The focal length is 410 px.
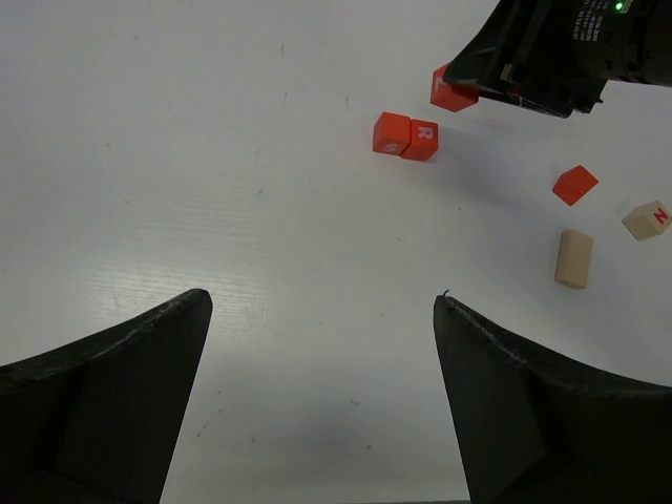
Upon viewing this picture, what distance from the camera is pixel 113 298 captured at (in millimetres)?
341

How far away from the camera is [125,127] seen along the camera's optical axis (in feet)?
1.216

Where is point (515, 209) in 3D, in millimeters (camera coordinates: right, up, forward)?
(195, 51, 447)

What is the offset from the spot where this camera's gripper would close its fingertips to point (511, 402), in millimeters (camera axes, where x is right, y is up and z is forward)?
(41, -13, -68)

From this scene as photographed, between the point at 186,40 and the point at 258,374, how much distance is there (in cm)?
32.7

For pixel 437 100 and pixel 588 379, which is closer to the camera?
pixel 588 379

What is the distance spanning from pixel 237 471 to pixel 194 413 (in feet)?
0.196

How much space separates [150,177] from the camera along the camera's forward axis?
0.367 m

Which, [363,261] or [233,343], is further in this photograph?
[363,261]

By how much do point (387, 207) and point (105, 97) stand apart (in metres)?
0.282

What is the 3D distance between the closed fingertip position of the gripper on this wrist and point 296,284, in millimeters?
230

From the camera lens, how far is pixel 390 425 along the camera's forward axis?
1.216 feet

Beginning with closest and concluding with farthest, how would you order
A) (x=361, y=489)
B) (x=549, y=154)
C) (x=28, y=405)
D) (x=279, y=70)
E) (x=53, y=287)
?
(x=28, y=405)
(x=53, y=287)
(x=361, y=489)
(x=279, y=70)
(x=549, y=154)

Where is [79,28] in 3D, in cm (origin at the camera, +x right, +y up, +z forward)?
(-23.9, 21.1, 37.9)

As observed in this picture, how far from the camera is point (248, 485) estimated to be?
1.100 ft

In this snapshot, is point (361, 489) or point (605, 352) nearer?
point (361, 489)

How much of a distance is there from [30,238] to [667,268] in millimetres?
656

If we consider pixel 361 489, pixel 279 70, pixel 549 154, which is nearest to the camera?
pixel 361 489

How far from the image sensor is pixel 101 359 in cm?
8.4

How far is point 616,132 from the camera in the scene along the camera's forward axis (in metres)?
0.504

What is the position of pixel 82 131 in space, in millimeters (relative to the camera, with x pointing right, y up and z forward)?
(-225, 110, 362)

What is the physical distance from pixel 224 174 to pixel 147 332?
300 millimetres

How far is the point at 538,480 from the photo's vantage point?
0.074m

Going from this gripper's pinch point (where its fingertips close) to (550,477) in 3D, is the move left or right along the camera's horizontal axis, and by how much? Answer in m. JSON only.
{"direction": "right", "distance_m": 0.043}

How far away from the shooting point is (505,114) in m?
0.470

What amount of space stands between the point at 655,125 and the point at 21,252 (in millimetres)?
710

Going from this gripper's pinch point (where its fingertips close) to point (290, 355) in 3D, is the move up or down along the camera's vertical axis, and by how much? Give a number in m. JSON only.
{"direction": "down", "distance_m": 0.071}
